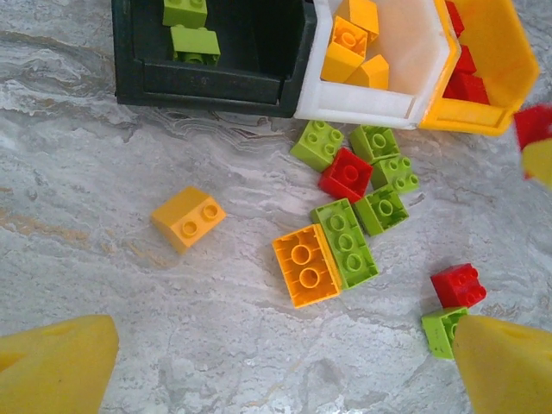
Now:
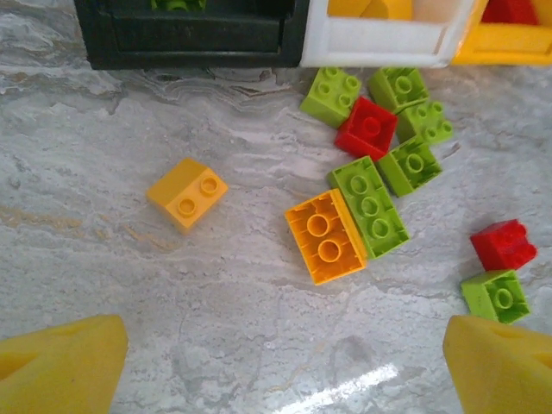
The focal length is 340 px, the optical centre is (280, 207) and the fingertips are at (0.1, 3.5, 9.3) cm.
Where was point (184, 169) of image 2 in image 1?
[188, 195]
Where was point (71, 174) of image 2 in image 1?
[84, 191]
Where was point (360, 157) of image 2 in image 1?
[339, 198]
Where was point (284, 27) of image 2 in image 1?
[283, 85]
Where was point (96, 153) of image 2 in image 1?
[108, 175]
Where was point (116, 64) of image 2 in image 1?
[139, 101]
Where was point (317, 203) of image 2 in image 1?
[301, 235]
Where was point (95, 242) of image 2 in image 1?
[99, 255]
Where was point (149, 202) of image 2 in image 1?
[152, 223]
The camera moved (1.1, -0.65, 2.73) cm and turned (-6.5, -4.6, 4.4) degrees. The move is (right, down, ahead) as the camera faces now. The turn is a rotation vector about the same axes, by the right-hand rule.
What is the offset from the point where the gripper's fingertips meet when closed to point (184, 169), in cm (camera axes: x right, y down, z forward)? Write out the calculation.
In image 1: (188, 195)
Lens distortion: small
With the camera's turn undone = (188, 195) rotated by (6.5, 4.6, -4.4) degrees = (214, 163)
Shift in x = 214 − 184 = 30 px
Pixels from centre = 214 − 280 = -66 px
Depth = (focal length × move right − pixels from centre × move ahead) ÷ shift = (340 × 1.1 − (-66) × 2.73) ÷ 30 = (374 − (-180.18)) ÷ 30 = 554.18 ÷ 30 = 18.5 cm
Right of the camera = (x − centre x) × depth ÷ focal length = (184 − 280) × 18.5 ÷ 340 = -5.2 cm
Down from the camera = (y − centre y) × depth ÷ focal length = (169 − 207) × 18.5 ÷ 340 = -2.1 cm
From the fingertips = (right, down, depth) − fingertips = (-5.2, -2.1, 18.5) − (0.1, 3.5, 9.3) = (-5.3, -5.6, 9.2) cm
Between the fingers? no
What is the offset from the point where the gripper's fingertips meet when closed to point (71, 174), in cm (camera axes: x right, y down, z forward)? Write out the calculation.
In image 1: (84, 191)
Lens distortion: small
With the camera's turn undone = (84, 191) rotated by (6.5, 4.6, -4.4) degrees = (115, 167)
Shift in x = 115 − 71 = 44 px
Pixels from centre = 115 − 280 = -165 px
Depth = (focal length × move right − pixels from centre × move ahead) ÷ shift = (340 × 1.1 − (-165) × 2.73) ÷ 44 = (374 − (-450.45)) ÷ 44 = 824.45 ÷ 44 = 18.7 cm
Right of the camera ≈ -11.7 cm
Down from the camera ≈ -1.8 cm
From the fingertips = (right, down, depth) − fingertips = (-11.7, -1.8, 18.7) − (0.1, 3.5, 9.3) = (-11.8, -5.3, 9.4) cm
Between the fingers? no
